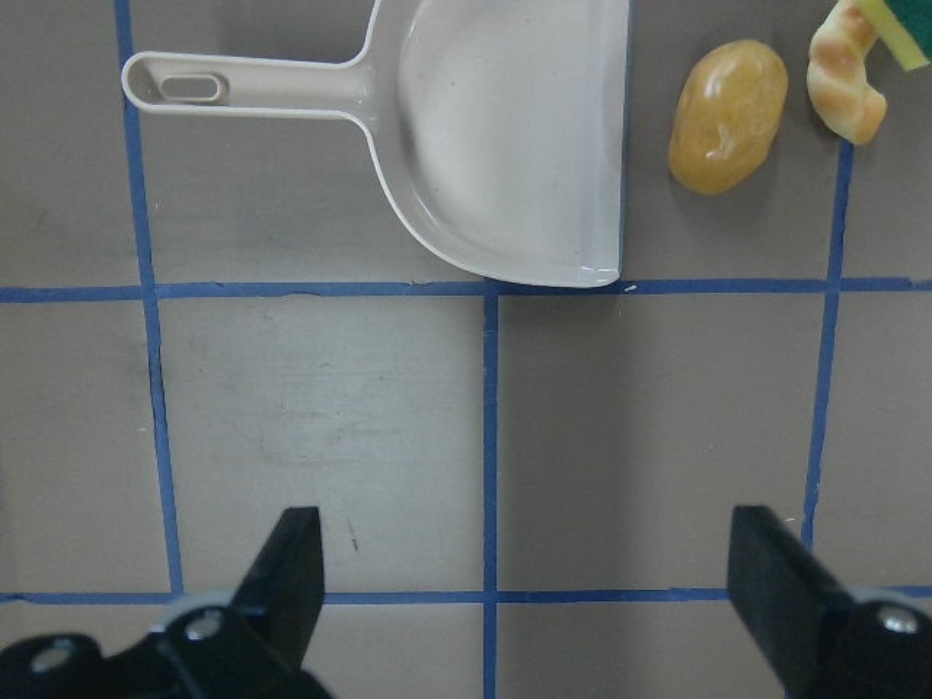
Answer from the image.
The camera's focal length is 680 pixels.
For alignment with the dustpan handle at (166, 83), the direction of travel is left.
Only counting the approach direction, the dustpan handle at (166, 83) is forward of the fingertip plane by 25.2 centimetres.
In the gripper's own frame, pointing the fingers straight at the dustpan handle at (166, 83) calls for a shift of 19.2 centimetres left and 13.7 centimetres up.
